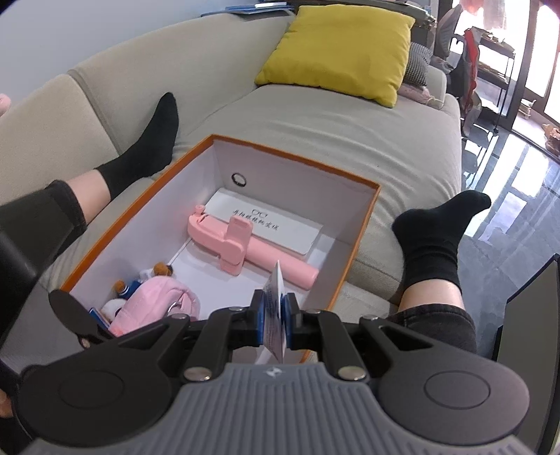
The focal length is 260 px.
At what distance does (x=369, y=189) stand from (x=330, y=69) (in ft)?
1.794

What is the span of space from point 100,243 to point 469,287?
95.2 centimetres

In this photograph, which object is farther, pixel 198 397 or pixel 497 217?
pixel 497 217

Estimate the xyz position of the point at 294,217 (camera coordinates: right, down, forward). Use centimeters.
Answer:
(2.2, -2.0, 32.3)

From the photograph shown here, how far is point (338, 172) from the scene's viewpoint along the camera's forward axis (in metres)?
0.249

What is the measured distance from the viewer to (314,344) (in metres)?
0.087

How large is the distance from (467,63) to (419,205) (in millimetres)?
1335

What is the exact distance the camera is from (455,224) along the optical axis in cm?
31.7

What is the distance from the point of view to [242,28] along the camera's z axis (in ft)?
2.092

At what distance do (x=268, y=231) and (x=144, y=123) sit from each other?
0.421 m

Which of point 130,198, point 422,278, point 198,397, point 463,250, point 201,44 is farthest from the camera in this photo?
point 463,250

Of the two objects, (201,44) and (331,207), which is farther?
(201,44)

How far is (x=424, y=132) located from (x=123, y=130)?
2.255ft

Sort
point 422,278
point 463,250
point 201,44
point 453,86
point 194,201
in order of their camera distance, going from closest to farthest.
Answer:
1. point 422,278
2. point 194,201
3. point 201,44
4. point 463,250
5. point 453,86

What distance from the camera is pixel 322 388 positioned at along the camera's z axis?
49 millimetres

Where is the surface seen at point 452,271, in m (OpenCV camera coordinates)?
(0.210, 0.046, 0.257)

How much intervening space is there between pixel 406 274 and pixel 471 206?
6.93 inches

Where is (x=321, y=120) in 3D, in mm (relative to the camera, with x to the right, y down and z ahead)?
(94, -241, 511)

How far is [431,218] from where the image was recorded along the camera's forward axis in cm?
32.2

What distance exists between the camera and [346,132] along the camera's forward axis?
0.480 metres

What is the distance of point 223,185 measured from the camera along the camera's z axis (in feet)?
1.167

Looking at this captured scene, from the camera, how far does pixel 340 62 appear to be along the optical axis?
1.956ft

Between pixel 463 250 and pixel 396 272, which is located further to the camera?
pixel 463 250
